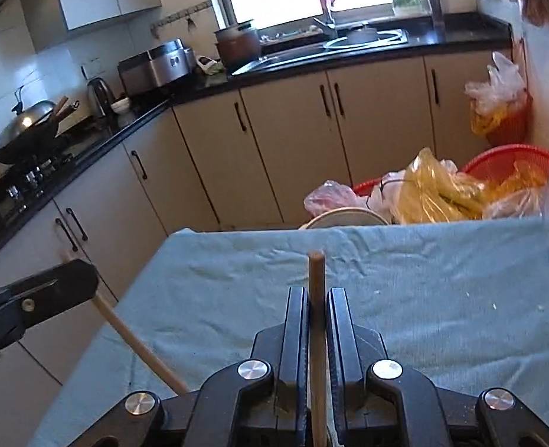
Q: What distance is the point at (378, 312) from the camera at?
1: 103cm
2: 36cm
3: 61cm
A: 2: 36cm
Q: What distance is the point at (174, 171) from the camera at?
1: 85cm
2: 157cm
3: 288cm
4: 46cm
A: 2: 157cm
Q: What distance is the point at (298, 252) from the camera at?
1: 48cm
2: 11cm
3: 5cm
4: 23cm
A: 1: 48cm
